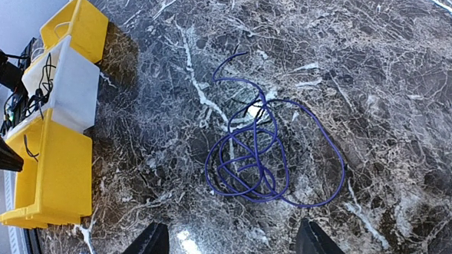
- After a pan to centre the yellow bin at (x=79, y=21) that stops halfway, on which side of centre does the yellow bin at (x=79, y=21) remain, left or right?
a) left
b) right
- a)
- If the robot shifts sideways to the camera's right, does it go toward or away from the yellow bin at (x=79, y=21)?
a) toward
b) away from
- b)
